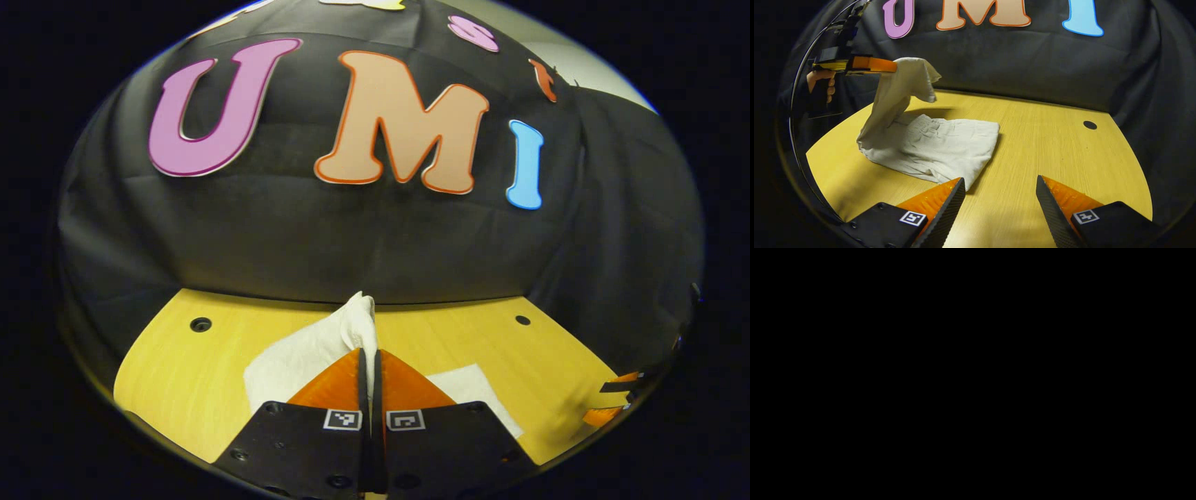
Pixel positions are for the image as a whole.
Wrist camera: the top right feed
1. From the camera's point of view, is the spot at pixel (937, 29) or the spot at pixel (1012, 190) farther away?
The spot at pixel (937, 29).
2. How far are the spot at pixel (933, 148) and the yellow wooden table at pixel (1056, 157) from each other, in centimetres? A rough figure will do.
28 centimetres.
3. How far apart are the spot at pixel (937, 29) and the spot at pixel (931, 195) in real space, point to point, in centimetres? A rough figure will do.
62 centimetres.
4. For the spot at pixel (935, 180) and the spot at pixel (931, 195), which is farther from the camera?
The spot at pixel (935, 180).
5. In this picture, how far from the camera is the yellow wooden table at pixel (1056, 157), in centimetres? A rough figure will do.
30 centimetres.
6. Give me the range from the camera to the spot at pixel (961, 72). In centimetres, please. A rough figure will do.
59 centimetres.
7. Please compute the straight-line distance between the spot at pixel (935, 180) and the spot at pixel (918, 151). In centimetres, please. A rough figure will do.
8 centimetres.
